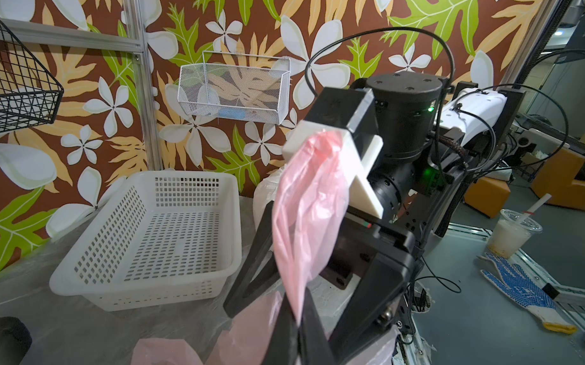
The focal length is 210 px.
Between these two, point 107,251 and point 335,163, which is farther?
point 107,251

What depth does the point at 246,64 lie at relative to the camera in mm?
618

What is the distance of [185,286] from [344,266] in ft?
0.92

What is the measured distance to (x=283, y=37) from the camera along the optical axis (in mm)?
572

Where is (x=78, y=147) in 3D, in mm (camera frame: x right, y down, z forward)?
(-526, -82, 535)

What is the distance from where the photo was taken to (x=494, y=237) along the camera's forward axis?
0.68m

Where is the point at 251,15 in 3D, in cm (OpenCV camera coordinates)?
(-10.9, -41.7, 56.3)

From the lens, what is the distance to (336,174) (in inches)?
3.33

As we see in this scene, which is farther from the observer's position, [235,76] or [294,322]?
[235,76]

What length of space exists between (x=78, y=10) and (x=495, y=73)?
1.00 m

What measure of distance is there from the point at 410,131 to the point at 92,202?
2.547 feet

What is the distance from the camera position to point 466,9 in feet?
1.61

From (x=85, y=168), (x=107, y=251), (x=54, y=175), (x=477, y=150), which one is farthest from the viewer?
(x=85, y=168)

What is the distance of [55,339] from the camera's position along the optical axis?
338 mm

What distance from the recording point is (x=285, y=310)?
7.8cm

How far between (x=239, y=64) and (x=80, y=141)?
441 millimetres

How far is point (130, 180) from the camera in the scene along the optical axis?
538 millimetres

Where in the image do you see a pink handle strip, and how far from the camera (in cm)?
[306,206], 7.9 cm
